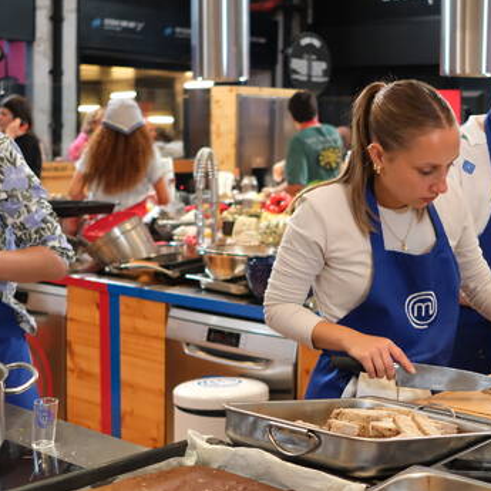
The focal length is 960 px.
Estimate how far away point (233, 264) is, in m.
3.713
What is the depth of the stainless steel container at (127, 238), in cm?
413.7
